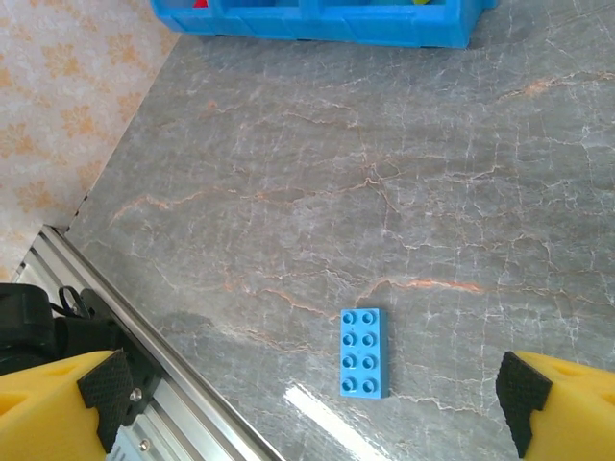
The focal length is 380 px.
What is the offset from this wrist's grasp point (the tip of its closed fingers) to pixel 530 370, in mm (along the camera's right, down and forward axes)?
(47, -4, -13)

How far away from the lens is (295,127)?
16.29 inches

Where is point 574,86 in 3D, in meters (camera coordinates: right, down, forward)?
(0.199, -0.107, 0.282)

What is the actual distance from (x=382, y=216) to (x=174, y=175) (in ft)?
0.99

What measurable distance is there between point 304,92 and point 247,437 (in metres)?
0.35

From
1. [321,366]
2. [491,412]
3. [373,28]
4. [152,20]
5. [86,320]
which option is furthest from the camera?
[152,20]

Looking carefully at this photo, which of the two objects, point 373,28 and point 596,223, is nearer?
point 596,223

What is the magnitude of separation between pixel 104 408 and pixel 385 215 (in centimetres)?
27.2

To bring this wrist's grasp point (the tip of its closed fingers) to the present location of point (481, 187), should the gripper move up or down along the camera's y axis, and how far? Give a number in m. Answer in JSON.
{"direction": "up", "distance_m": 0.066}

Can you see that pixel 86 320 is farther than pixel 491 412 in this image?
Yes

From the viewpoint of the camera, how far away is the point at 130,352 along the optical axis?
1.351ft

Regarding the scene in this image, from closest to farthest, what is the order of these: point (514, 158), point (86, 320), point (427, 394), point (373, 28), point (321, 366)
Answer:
point (427, 394) < point (514, 158) < point (321, 366) < point (373, 28) < point (86, 320)

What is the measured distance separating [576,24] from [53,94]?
67.7 centimetres

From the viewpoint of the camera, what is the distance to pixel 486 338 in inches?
10.19

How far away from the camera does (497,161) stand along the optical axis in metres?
0.29

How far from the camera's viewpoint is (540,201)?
0.27m

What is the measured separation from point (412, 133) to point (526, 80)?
97mm

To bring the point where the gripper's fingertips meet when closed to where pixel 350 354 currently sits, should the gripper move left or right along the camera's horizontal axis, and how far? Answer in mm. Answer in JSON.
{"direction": "right", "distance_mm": 29}

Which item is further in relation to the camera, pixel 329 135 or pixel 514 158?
pixel 329 135

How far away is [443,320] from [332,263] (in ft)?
0.34

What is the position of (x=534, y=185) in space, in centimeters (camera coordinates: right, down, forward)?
(16.4, -3.1, 27.4)

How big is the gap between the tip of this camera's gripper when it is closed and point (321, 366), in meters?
0.23

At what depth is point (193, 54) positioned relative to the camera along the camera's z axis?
569 mm

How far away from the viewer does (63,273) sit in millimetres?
554

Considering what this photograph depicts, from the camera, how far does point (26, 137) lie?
1.883 ft

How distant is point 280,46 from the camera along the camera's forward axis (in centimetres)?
47.2

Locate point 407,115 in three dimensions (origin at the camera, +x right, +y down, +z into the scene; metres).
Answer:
(0.089, -0.103, 0.347)
